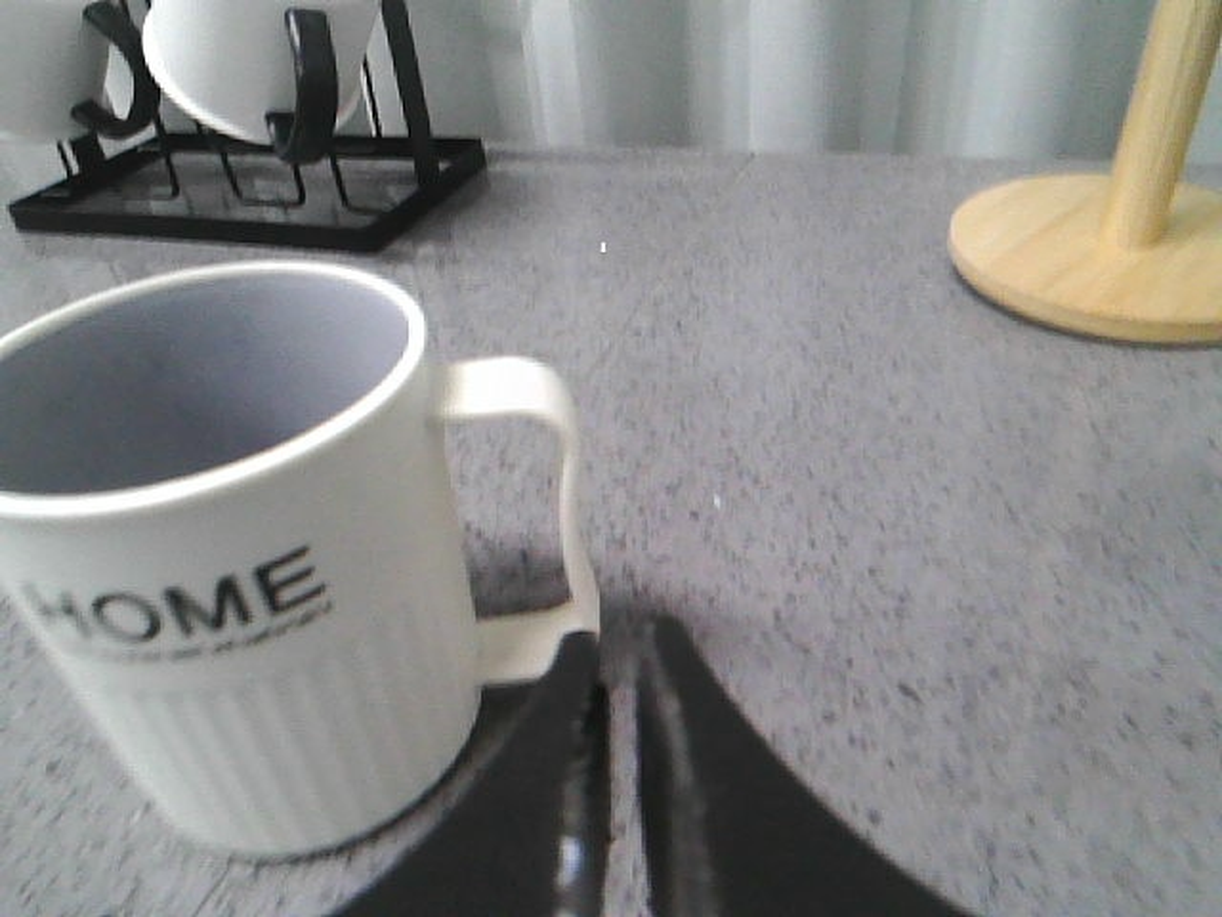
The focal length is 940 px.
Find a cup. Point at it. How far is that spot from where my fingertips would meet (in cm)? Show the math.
Where the fingertips would meet: pixel (629, 694), depth ≈ 11.7 cm
Cup: pixel (231, 535), depth ≈ 13.8 cm
Ahead = object depth - fingertip depth = 13.8 - 11.7 = 2.1 cm
Right of the fingertips ≈ -5.7 cm
Down from the fingertips ≈ -1.7 cm
Distance = sqrt(ahead^2 + right^2 + down^2) = sqrt(2.1^2 + (-5.7)^2 + (-1.7)^2) = 6.3 cm
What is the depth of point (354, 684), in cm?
16.6
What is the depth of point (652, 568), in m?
0.25
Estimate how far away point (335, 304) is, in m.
0.19
